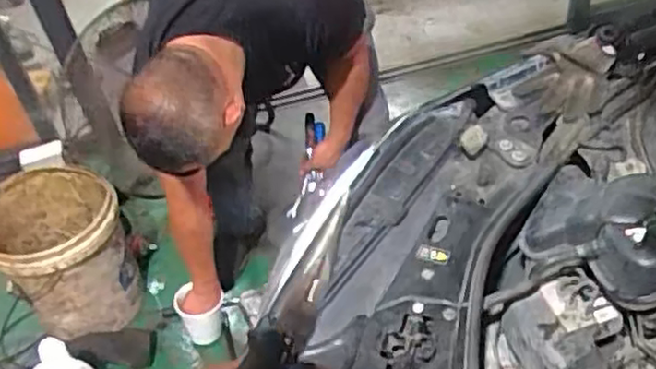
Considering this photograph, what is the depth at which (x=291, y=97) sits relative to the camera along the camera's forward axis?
2.412m

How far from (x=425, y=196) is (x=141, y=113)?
45.9 cm

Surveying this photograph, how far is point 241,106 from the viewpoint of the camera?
1251 millimetres

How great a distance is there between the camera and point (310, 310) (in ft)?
1.277

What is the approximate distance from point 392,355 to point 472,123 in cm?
41.9

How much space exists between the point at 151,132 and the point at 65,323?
77.5cm

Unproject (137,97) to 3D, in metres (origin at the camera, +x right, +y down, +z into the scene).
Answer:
(-0.295, -0.135, 1.111)

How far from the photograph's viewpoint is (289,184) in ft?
8.304

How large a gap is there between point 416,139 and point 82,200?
0.997 metres

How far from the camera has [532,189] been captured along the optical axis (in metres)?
0.995

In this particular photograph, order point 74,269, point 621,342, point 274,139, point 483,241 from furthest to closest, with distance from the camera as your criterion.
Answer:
point 274,139, point 74,269, point 621,342, point 483,241

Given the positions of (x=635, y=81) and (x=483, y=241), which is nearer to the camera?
(x=483, y=241)

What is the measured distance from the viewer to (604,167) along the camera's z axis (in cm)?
101.9

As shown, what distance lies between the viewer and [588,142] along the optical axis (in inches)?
40.43

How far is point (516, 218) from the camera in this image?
97.6 cm

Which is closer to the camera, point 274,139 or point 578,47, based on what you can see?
point 578,47

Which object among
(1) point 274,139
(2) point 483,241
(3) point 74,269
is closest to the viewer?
(2) point 483,241

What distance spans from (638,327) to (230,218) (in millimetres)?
1175

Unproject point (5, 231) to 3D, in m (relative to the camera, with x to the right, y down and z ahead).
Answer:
(-0.757, 0.110, 1.711)

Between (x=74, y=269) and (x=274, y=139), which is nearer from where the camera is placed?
(x=74, y=269)

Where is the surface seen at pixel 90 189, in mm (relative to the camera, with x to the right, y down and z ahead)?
(-566, 12, 1726)

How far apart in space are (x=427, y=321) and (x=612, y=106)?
0.454 meters

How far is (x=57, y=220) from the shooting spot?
176.0 cm
